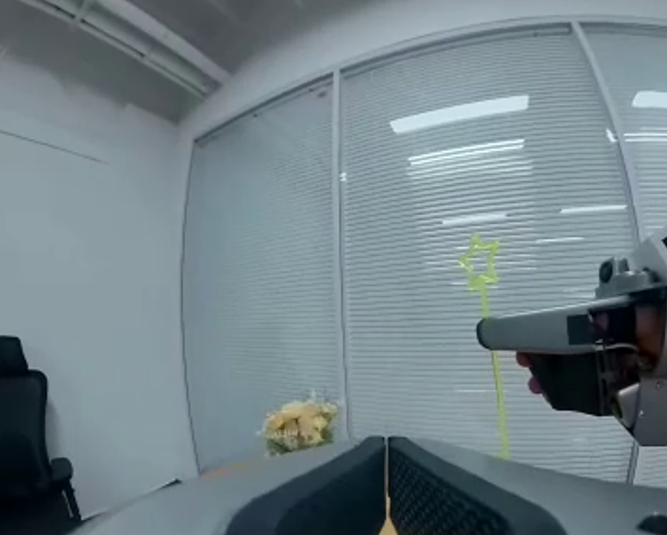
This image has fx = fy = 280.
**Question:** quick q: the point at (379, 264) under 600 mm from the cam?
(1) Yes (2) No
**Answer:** 2

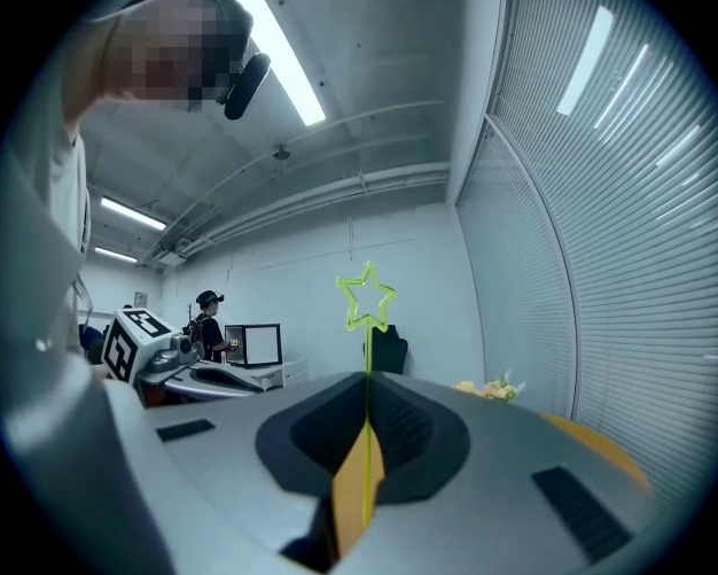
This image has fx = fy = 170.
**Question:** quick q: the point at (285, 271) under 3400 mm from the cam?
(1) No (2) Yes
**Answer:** 2

